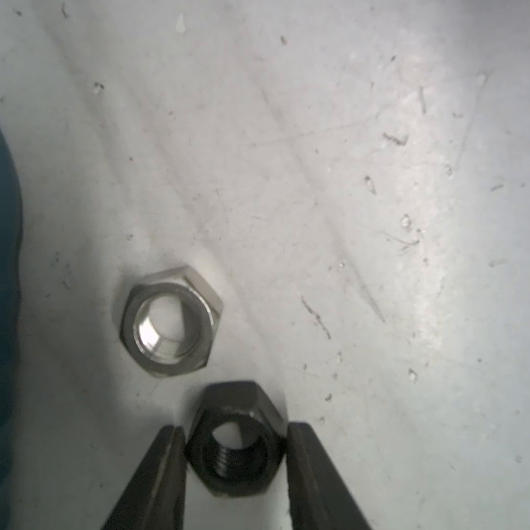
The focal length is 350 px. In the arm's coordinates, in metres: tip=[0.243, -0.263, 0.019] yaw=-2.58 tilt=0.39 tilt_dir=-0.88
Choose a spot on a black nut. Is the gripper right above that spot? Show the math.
Black nut: at (233, 448)
Going straight down, the gripper lands at: (221, 435)
Offset right in the image ~ 0.004 m
Offset up in the image ~ -0.005 m
Image right, in the arm's axes = (cos(yaw), sin(yaw)) = (cos(-2.58), sin(-2.58)) = (-0.846, -0.533)
Image up, in the arm's axes = (-sin(yaw), cos(yaw)) = (0.533, -0.846)
Move = offset right * image right + offset up * image up = 0.004 * (-0.846, -0.533) + (-0.005) * (0.533, -0.846) = (-0.006, 0.002) m
New position = tip + move = (0.243, -0.263) + (-0.006, 0.002) = (0.237, -0.261) m
Distance to move = sqrt((-0.006)**2 + 0.002**2) = 0.006 m
Lined up (within 0.02 m)? 0.006 < 0.02, so yes
